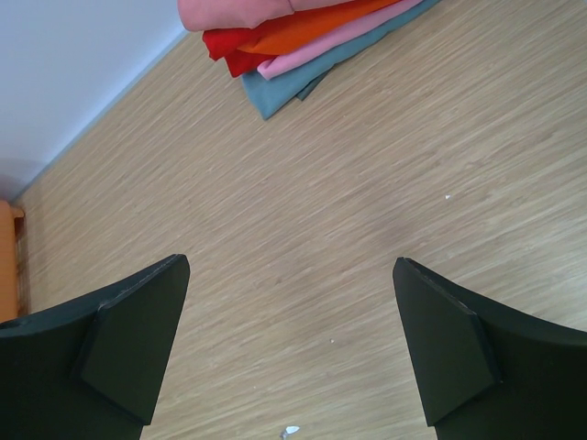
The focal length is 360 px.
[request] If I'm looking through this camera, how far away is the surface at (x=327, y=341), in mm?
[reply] Estimated at 374 millimeters.
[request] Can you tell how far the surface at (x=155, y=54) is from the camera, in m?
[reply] It's roughly 0.644 meters from the lens.
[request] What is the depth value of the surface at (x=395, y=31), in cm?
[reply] Its depth is about 40.3 centimeters.
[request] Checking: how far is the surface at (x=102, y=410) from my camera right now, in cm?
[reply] Close to 8.5 centimeters.
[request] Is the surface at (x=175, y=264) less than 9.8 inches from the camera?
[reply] Yes.
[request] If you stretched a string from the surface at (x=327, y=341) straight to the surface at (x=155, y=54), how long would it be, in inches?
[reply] Best guess: 22.8 inches.
